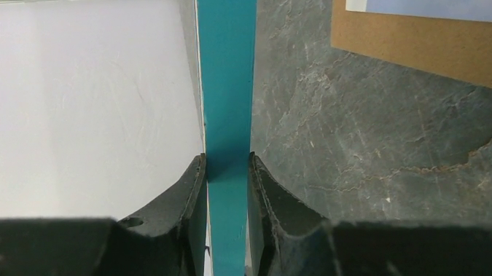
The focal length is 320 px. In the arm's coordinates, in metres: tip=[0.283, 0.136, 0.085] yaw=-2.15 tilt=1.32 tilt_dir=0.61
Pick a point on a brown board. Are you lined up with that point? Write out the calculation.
Brown board: pixel (485, 54)
Going straight down, the gripper lands at: (370, 138)
Offset right in the picture ≈ 0.046 m
Offset up in the picture ≈ 0.060 m
Picture right, in the arm's axes = (cos(yaw), sin(yaw)) = (cos(-2.15), sin(-2.15)) = (-0.547, -0.837)
Picture up, in the arm's axes = (-sin(yaw), cos(yaw)) = (0.837, -0.547)
Move = offset right * picture right + offset up * picture up = 0.046 * (-0.547, -0.837) + 0.060 * (0.837, -0.547) = (0.025, -0.071) m
Goal = tip + move = (0.283, 0.136) + (0.025, -0.071) = (0.308, 0.065) m
Distance to move = sqrt(0.025^2 + (-0.071)^2) = 0.075 m
Lined up (within 0.02 m)? 0.075 >= 0.02, so no
